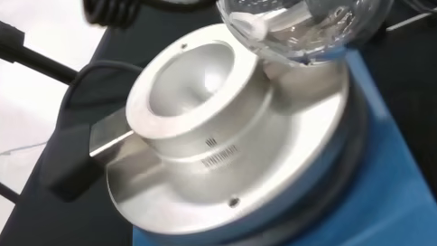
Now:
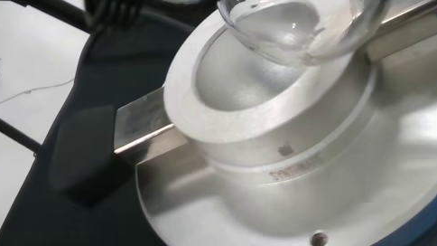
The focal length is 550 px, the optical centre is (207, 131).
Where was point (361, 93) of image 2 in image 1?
[263, 99]
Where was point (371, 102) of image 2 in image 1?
[271, 108]
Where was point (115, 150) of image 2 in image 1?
[90, 153]
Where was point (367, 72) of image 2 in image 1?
[266, 85]
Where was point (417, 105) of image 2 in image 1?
[302, 108]
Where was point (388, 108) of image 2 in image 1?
[282, 113]
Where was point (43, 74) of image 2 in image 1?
[23, 135]
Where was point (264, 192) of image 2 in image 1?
[199, 175]
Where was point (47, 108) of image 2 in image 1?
[27, 167]
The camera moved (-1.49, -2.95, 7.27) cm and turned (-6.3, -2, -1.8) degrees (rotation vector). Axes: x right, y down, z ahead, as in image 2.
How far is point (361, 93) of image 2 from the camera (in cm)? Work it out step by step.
In image 1: (263, 99)
Lens distortion: small
Without the rotation = (263, 99) rotated by (6.3, 2, 1.8) degrees = (285, 40)
Shift in x = 285 − 361 = -76 px
Pixels from centre = 285 − 207 = 78 px
Depth = (focal length × move right − pixels from centre × move ahead) / shift = (550 × (-1.49) − 78 × 7.27) / (-76) = (-819.5 − 567.06) / (-76) = -1386.56 / (-76) = 18.2 cm
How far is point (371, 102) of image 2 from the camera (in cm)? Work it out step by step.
In image 1: (271, 108)
Lens distortion: small
Without the rotation = (271, 108) rotated by (6.3, 2, 1.8) degrees = (293, 49)
Shift in x = 293 − 371 = -78 px
Pixels from centre = 293 − 207 = 86 px
Depth = (focal length × move right − pixels from centre × move ahead) / shift = (550 × (-1.49) − 86 × 7.27) / (-78) = (-819.5 − 625.22) / (-78) = -1444.72 / (-78) = 18.5 cm
